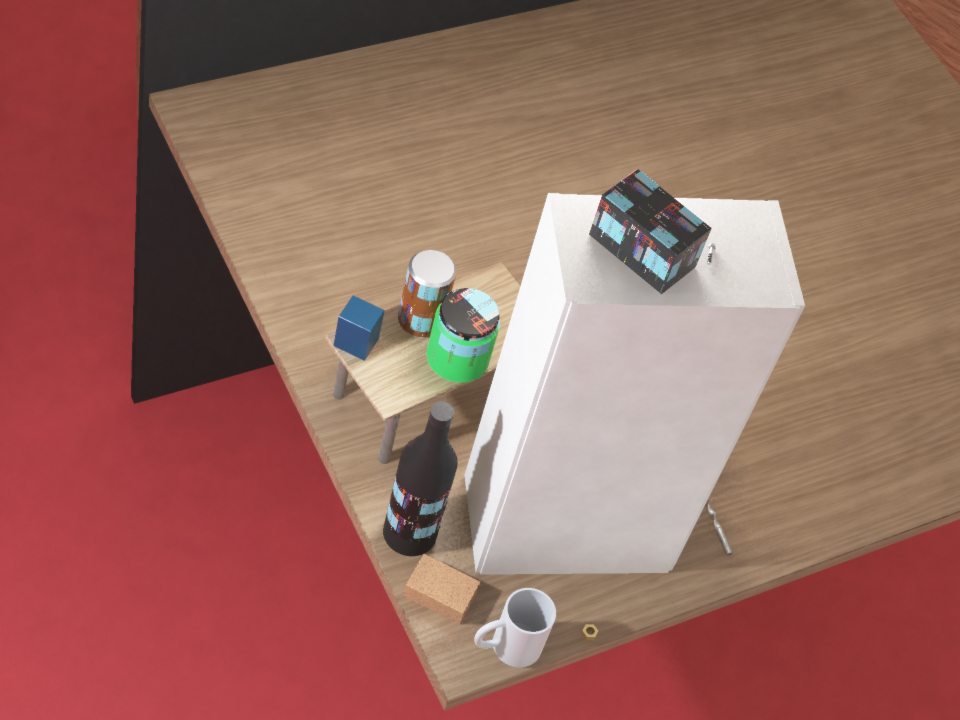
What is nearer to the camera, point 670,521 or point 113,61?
point 670,521

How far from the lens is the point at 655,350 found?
85.00 inches

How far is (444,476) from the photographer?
7.902 ft

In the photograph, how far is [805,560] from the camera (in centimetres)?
266.0

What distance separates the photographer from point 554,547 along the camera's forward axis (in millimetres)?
2516

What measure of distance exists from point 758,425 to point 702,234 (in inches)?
30.80

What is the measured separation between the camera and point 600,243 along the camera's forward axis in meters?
2.125

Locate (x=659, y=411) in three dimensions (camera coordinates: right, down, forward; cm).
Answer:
(22.0, 6.3, 226.6)

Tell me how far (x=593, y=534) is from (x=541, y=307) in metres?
0.439

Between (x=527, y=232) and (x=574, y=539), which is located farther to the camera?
(x=527, y=232)

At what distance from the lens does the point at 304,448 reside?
367.8 centimetres

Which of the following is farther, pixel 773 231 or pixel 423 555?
pixel 423 555

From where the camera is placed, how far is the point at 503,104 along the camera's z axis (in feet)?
10.160

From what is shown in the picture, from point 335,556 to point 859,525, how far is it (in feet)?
3.892

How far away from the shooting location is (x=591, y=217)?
2.149m

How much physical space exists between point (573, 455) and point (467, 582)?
290 mm

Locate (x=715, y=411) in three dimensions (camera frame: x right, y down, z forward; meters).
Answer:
(0.290, 0.063, 2.279)
